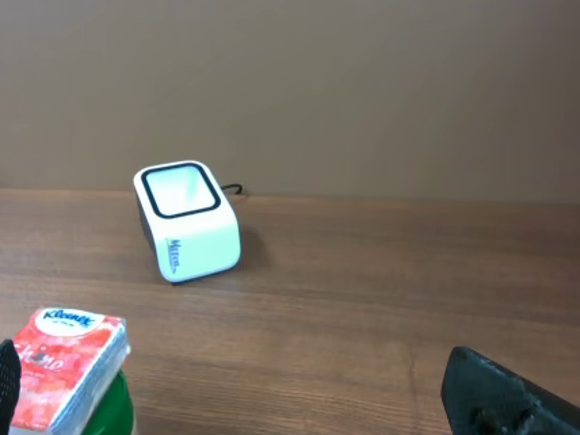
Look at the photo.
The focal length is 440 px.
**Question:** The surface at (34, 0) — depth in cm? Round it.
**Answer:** 53 centimetres

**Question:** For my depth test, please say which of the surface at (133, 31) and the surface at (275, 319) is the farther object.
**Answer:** the surface at (133, 31)

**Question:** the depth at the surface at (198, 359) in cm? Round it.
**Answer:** 35 centimetres

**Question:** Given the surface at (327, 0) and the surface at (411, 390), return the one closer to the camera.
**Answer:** the surface at (411, 390)

